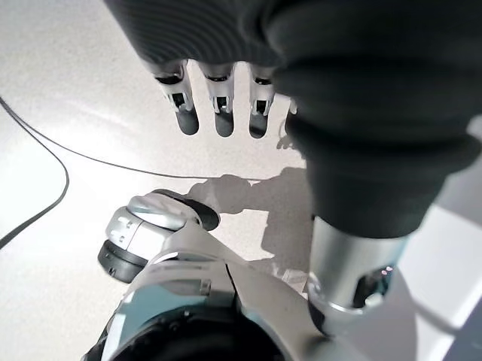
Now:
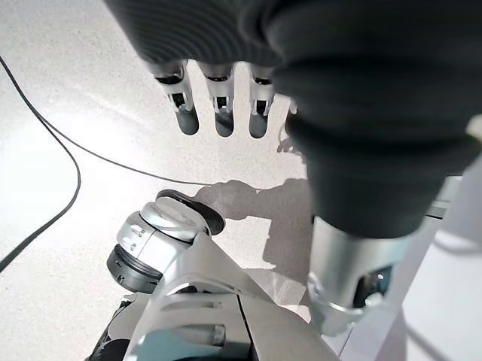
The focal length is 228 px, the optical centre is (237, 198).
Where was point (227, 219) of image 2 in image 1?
[221, 214]
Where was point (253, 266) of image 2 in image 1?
[252, 258]
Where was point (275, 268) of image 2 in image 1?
[274, 257]
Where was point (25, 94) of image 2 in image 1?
[8, 105]
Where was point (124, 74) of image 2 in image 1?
[104, 79]
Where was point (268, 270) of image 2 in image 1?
[268, 261]
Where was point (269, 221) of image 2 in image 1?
[265, 213]
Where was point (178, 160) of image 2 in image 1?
[167, 159]
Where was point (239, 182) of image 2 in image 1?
[232, 176]
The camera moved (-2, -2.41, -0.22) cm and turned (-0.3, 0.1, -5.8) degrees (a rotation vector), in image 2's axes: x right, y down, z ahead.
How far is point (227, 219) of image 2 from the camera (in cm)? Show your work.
Same point in image 1: (221, 214)
Lens distortion: small
Corrected for the turn = (221, 214) rotated by (0.3, -0.1, 5.8) degrees = (219, 211)
Parallax in x = 219 - 227 = -8 px, too small to triangulate
Depth ≈ 66.5 cm
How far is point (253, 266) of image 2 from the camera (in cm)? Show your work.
Same point in image 1: (252, 258)
Lens distortion: small
Corrected for the turn = (252, 258) rotated by (0.3, -0.1, 5.8) degrees = (246, 258)
Parallax in y = 258 - 266 = -8 px, too small to triangulate
Depth ≈ 69.2 cm
